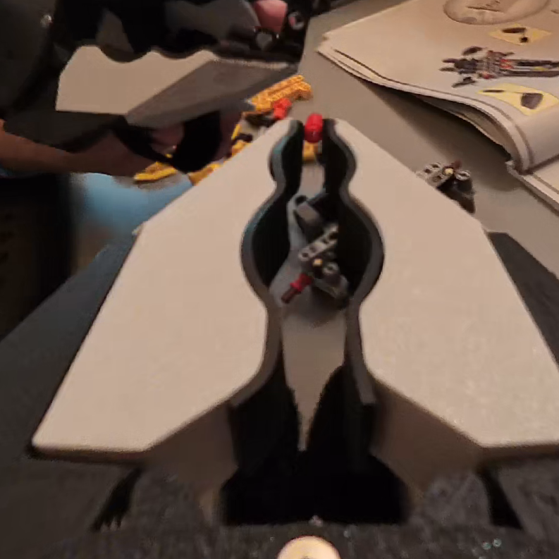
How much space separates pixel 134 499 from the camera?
0.07 metres

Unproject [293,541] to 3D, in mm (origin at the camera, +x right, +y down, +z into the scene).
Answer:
(2, 23, 57)

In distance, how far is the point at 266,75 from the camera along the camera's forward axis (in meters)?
0.17

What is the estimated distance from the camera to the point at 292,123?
13.1cm

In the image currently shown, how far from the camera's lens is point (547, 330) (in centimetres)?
7.8

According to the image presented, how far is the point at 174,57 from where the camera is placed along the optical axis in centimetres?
17.4

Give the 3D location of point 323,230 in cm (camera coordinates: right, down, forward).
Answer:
(2.3, -2.7, 28.3)

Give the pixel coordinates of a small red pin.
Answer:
(314, 126)

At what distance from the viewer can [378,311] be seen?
8.2cm

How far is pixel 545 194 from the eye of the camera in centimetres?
27.4

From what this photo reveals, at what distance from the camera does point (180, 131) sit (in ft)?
0.79
